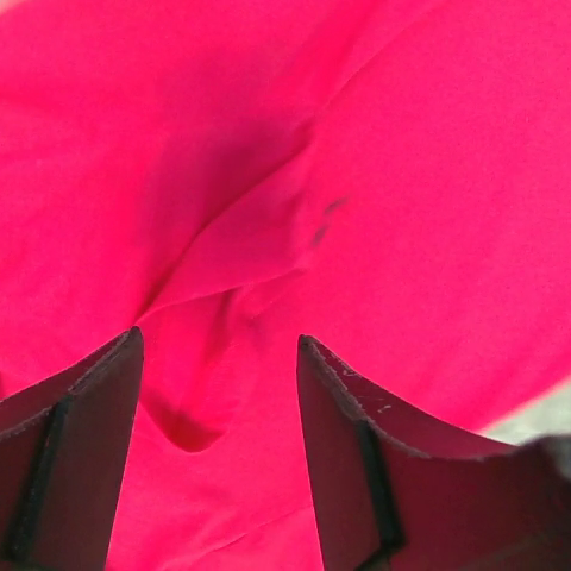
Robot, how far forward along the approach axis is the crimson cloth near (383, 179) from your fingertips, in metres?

0.11 metres.

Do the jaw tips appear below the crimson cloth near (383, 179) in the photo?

Yes.

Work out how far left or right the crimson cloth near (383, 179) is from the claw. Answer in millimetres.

For the crimson cloth near (383, 179): 77 millimetres right.

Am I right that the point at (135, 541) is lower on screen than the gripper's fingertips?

Yes.

